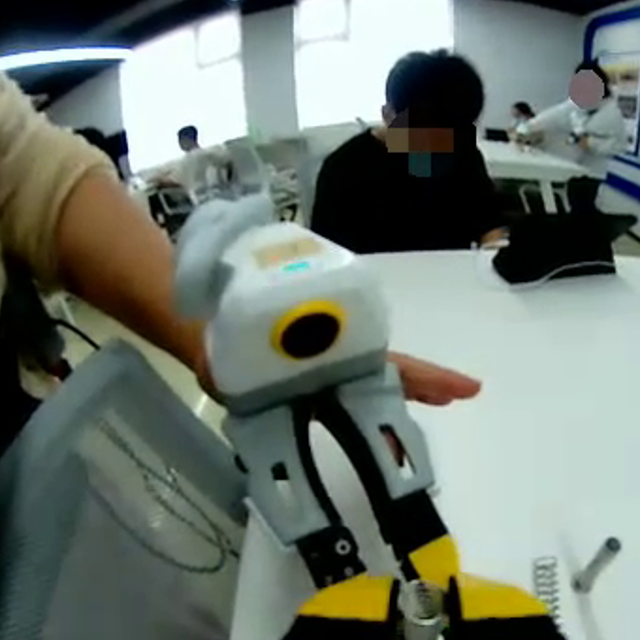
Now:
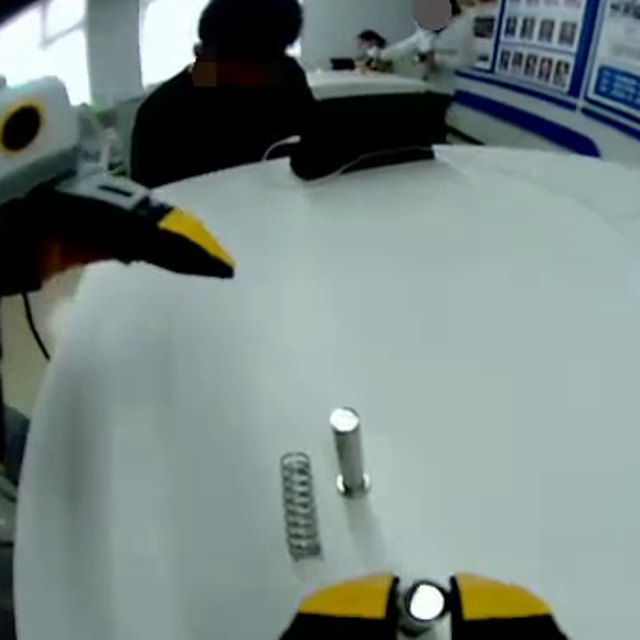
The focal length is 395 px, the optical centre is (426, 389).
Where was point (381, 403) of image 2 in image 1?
[603, 519]
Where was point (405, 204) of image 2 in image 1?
[602, 326]
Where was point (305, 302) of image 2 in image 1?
[537, 419]
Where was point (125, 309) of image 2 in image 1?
hidden
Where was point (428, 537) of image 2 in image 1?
[629, 622]
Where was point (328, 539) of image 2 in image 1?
[563, 618]
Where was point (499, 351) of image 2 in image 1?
out of view
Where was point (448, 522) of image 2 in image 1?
out of view
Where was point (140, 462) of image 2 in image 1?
hidden
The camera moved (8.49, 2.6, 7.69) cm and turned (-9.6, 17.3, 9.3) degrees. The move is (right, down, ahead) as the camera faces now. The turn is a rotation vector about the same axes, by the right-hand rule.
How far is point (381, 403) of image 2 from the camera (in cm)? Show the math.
Same point in image 1: (603, 519)
Lens distortion: too large to triangulate
Depth by eye ~ 23.5 cm
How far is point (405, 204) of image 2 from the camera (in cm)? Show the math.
Same point in image 1: (602, 326)
Lens distortion: too large to triangulate
Depth by eye ~ 43.0 cm
